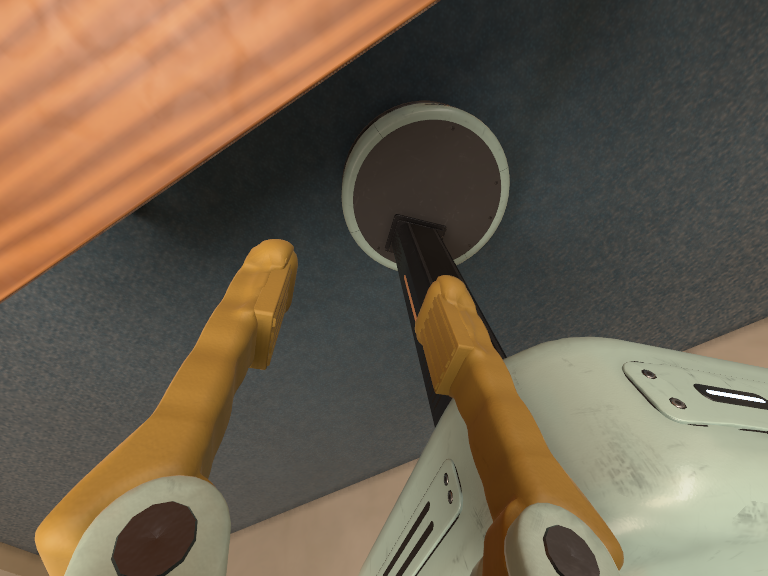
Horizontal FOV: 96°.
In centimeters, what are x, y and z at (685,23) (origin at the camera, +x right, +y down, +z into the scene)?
(76.5, -67.1, 87.8)

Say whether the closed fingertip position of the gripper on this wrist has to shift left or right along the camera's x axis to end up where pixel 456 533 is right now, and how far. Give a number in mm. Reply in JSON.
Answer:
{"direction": "right", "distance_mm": 36}

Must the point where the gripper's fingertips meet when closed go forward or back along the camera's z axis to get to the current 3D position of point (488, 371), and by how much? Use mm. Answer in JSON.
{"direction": "back", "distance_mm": 36}

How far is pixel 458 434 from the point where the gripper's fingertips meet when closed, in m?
0.07

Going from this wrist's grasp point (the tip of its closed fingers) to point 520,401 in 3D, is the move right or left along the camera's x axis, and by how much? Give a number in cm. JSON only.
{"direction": "right", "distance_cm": 4.6}

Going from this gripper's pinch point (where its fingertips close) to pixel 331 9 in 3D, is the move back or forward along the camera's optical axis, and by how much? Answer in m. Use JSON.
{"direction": "forward", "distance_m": 0.064}

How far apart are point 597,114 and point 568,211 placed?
0.28 m

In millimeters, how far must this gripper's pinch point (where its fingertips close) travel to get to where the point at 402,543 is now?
131

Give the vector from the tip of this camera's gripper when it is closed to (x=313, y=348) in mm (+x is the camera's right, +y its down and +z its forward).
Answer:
(-263, 231, 1199)

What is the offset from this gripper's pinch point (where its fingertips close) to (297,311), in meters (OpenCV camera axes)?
(-0.301, 0.082, 1.105)

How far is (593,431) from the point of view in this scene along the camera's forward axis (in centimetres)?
11.1

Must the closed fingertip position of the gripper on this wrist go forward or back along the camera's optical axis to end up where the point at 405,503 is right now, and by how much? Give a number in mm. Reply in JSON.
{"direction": "forward", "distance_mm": 46}

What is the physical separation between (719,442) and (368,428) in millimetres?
1633

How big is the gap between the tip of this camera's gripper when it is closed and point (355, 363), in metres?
1.30

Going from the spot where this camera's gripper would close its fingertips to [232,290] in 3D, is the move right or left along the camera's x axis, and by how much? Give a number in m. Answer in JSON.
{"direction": "left", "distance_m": 0.035}

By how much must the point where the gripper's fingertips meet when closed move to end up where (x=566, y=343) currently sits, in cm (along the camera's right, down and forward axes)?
(8.5, 2.1, 0.9)

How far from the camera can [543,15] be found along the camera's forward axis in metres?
0.85

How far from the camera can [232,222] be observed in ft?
3.46

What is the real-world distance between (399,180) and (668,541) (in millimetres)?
805

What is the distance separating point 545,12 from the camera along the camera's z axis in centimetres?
84.4
